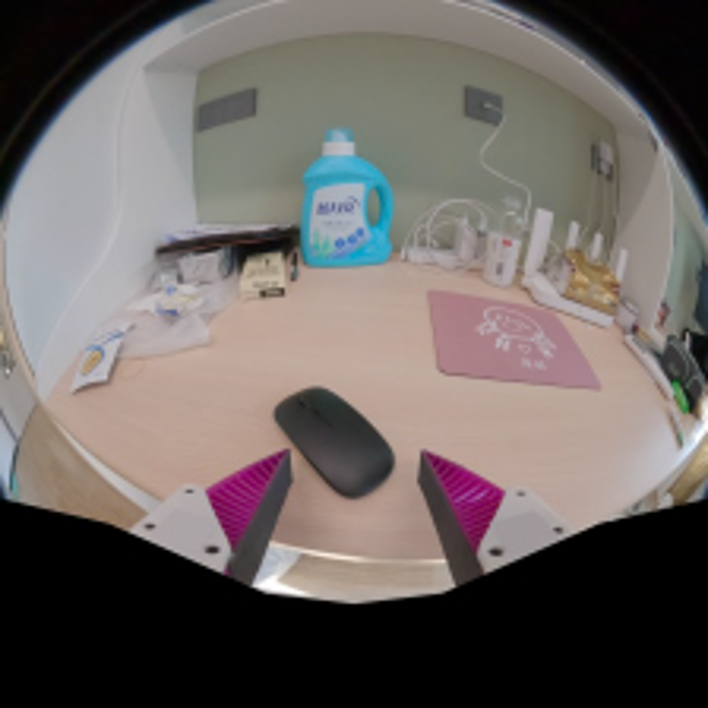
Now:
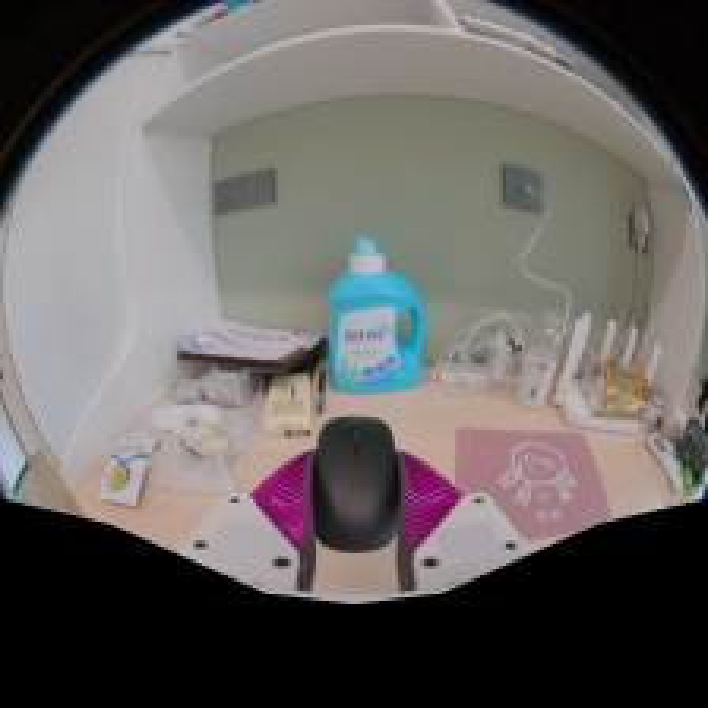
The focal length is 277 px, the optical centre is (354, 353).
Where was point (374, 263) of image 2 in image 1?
[345, 148]
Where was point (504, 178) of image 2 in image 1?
[466, 96]
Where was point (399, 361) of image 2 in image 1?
[369, 235]
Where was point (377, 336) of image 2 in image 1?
[348, 209]
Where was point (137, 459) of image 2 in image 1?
[112, 341]
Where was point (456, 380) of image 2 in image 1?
[424, 260]
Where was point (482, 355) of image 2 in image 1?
[448, 242]
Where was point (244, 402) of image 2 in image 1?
[220, 279]
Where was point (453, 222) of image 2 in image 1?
[418, 125]
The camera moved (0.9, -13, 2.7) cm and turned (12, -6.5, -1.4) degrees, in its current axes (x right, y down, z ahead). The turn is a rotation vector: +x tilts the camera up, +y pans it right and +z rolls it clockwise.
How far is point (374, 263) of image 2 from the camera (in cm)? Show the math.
Same point in image 1: (345, 148)
Lens distortion: too large to triangulate
Depth by eye ≈ 42.9 cm
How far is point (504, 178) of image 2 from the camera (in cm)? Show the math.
Same point in image 1: (466, 96)
Lens distortion: too large to triangulate
Depth by eye ≈ 39.4 cm
